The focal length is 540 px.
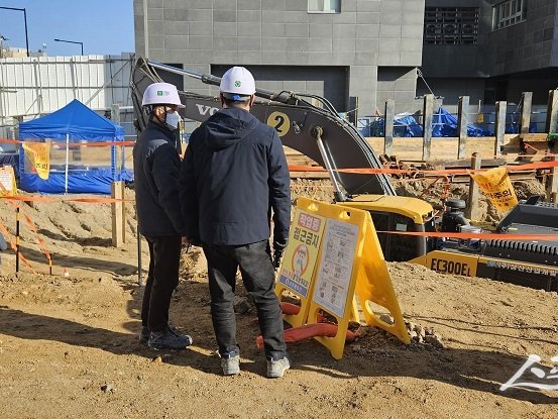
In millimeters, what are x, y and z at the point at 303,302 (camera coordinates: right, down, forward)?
(194, 747, 4356)

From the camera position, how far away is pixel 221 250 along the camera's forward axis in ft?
11.1

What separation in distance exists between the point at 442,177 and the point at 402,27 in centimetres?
1112

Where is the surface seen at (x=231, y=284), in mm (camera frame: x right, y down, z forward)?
(-313, 491, 3555)

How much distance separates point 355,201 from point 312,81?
60.3 feet

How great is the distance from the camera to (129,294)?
224 inches

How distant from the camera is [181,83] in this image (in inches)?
931

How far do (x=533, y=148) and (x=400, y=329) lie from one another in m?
16.4

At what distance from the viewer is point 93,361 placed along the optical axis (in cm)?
376

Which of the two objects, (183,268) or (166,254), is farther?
(183,268)

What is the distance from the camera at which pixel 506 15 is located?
28.9 meters

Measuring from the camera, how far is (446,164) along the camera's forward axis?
16.9 meters

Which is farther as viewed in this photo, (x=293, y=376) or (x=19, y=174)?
(x=19, y=174)

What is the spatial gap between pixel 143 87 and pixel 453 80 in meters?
25.5

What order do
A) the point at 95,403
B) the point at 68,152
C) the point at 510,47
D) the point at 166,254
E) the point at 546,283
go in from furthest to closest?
1. the point at 510,47
2. the point at 68,152
3. the point at 546,283
4. the point at 166,254
5. the point at 95,403

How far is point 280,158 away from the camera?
10.9 ft

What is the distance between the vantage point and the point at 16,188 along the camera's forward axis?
15338 mm

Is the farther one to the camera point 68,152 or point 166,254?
point 68,152

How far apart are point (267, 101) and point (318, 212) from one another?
13.2 feet

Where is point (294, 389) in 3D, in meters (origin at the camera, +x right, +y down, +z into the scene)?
(0.09, 1.12, 3.36)

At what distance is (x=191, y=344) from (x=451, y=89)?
2929 centimetres

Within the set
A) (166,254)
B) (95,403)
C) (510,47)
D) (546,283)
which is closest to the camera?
(95,403)

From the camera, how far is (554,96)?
18.3 meters
